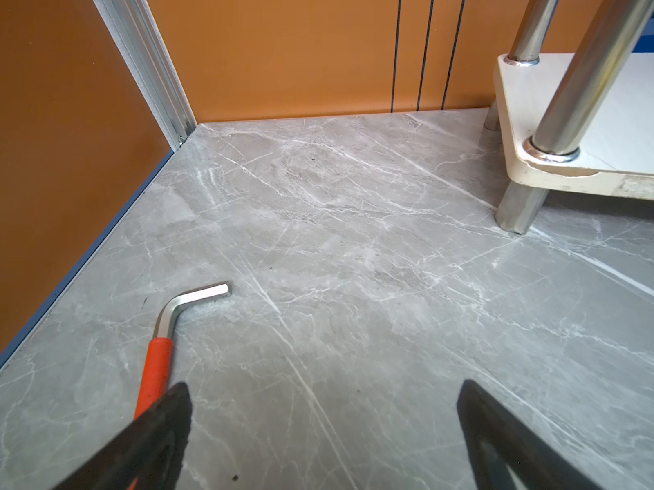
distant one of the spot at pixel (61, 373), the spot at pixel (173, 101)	spot at pixel (173, 101)
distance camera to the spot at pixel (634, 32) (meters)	0.126
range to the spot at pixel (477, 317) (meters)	0.180
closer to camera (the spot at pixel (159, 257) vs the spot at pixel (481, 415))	spot at pixel (481, 415)
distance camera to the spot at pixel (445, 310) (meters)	0.186
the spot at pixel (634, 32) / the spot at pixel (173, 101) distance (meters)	0.481
